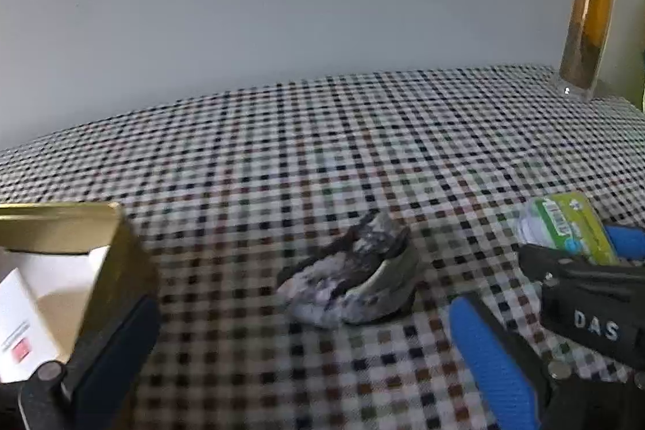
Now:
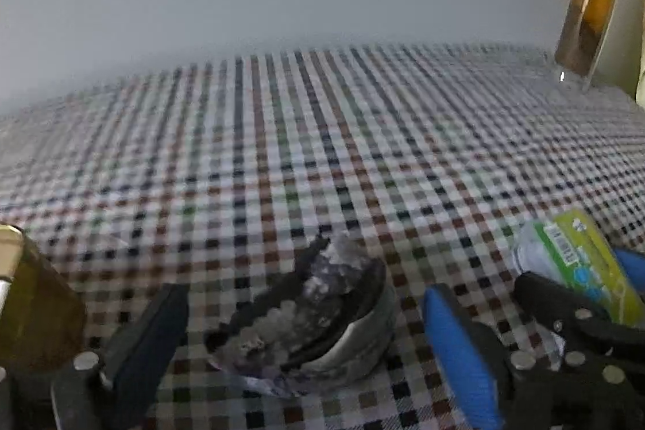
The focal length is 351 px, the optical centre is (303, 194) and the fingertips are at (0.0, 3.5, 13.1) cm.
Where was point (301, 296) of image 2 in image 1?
[350, 250]
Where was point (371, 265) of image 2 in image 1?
[401, 235]
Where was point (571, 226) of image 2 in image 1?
[568, 205]
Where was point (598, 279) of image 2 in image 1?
[587, 250]
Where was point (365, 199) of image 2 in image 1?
[385, 193]
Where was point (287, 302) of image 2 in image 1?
[340, 252]
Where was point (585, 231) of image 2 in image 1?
[580, 210]
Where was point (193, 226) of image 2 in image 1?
[249, 213]
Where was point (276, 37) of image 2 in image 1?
[309, 64]
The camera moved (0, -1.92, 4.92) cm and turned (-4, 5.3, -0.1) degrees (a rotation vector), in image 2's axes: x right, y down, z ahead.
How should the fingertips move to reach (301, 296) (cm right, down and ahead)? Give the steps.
Match in image 1: (350, 250)
Lens distortion: small
Without the rotation = (350, 250) rotated by (4, -5.3, 0.1) degrees = (317, 225)
Shift in y = 225 − 296 = -71 px
Pixels from centre = 225 − 194 = 31 px
Depth = (focal length × move down − pixels from centre × move ahead) / shift = (351 × (-1.92) − 31 × 4.92) / (-71) = (-673.92 − 152.52) / (-71) = -826.44 / (-71) = 11.6 cm
Right of the camera = (x − centre x) × depth / focal length = (301 − 303) × 11.6 / 351 = -0.1 cm
Down from the camera = (y − centre y) × depth / focal length = (296 − 194) × 11.6 / 351 = 3.4 cm
From the fingertips = (right, down, depth) − fingertips = (-0.1, 3.4, 11.6) − (0.0, 3.5, 13.1) = (-0.1, -0.1, -1.5) cm
Would closing now pinch that exact spot? yes
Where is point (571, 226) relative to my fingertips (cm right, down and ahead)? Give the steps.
Match in image 1: (568, 205)
Lens distortion: too large to triangulate
Estimated depth ≈ 13.6 cm
Right of the camera ≈ 13.2 cm
Down from the camera ≈ 1.5 cm
From the fingertips = (right, down, depth) − fingertips = (13.2, 1.5, 13.6) − (0.0, 3.5, 13.1) = (13.2, -2.0, 0.5) cm
Would closing now pinch that exact spot? no
